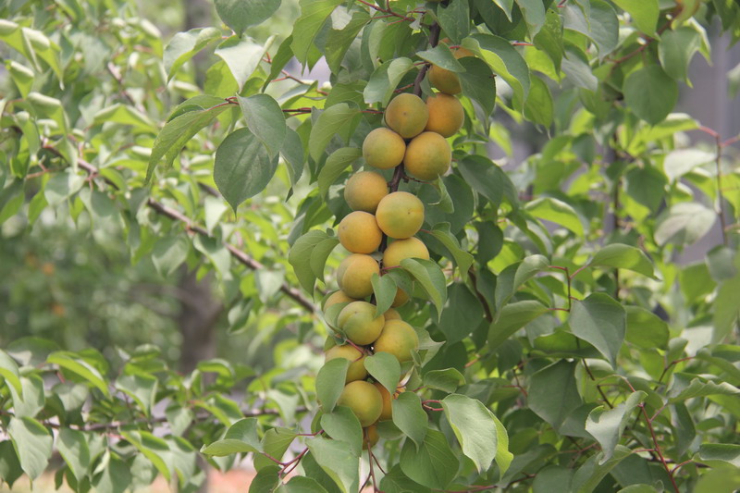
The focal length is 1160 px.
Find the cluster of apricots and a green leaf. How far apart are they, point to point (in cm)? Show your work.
Cluster of apricots: pixel (399, 228), depth ≈ 96.6 cm
Green leaf: pixel (242, 166), depth ≈ 100.1 cm
Offset in the image plane ≈ 14.4 cm
Depth offset = 100.1 - 96.6 = 3.5 cm
Distance = √(offset in the image plane² + depth offset²) = √(14.4² + 3.5²) = 14.8 cm
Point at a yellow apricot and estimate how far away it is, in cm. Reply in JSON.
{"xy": [427, 156], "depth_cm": 98.9}
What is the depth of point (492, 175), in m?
1.173
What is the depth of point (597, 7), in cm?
112.5
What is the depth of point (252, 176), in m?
0.996
